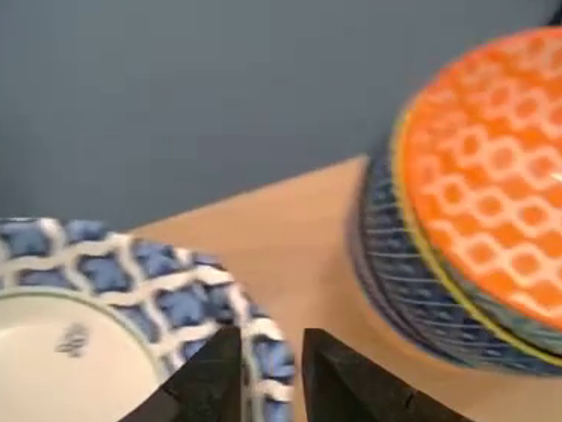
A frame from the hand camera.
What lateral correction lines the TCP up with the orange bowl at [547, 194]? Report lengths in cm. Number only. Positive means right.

11.9

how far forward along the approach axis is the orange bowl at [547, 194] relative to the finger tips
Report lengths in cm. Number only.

10.0

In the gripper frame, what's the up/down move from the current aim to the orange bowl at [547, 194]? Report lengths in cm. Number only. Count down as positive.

-1.3

